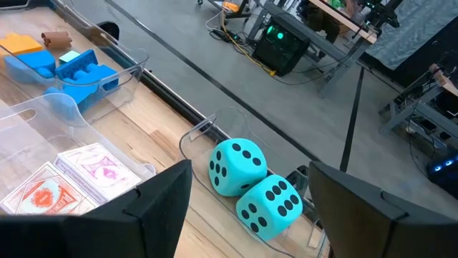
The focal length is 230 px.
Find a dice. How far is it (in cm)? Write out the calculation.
Position in the image: (237, 164)
Edges: (212, 183), (258, 148)
Apparent size = √((258 − 212)² + (183 − 148)²) = 58 px
True size ≈ 10.5 cm
Distance from the camera = focal length × true size ÷ apparent size = 230 × 10.5 ÷ 58 = 41.6 cm
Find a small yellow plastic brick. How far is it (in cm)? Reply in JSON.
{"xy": [19, 44], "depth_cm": 41.8}
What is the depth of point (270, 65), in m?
2.881
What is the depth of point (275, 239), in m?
0.411
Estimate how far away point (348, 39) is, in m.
2.732
